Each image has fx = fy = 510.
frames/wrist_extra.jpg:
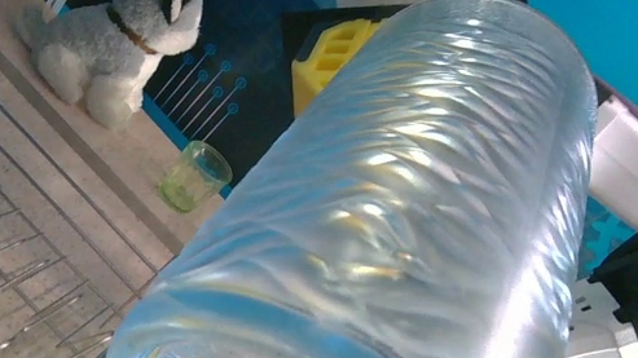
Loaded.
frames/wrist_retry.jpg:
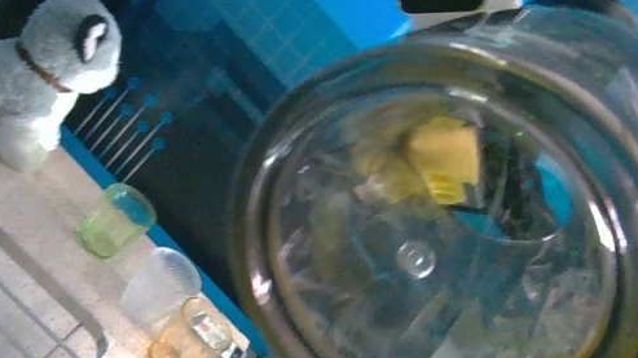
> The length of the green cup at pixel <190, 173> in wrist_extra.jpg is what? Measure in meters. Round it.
0.10
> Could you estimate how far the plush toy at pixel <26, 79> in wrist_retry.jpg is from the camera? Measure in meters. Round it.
0.58
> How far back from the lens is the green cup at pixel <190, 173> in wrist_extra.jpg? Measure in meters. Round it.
0.66
